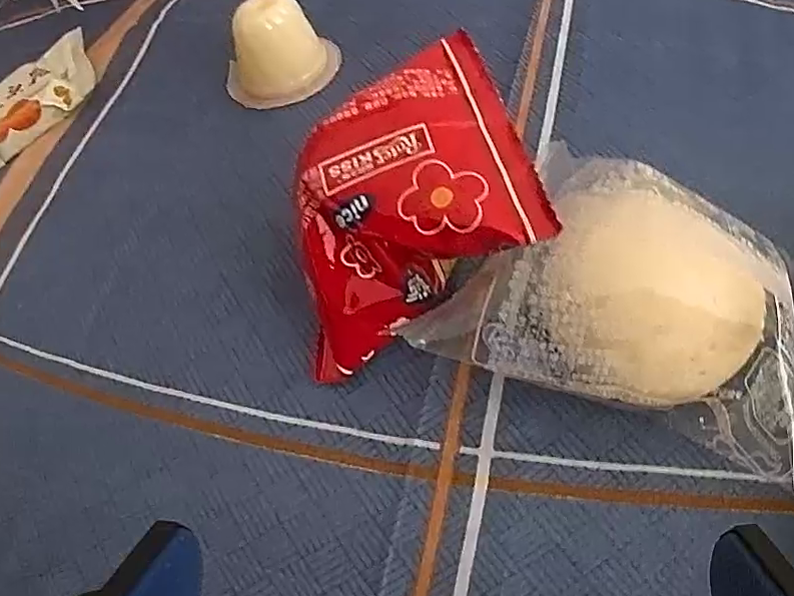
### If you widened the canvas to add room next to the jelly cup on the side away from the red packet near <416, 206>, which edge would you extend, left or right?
left

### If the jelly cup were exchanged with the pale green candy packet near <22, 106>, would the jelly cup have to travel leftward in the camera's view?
yes

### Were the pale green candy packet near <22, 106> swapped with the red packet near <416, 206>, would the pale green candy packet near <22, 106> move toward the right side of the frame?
yes

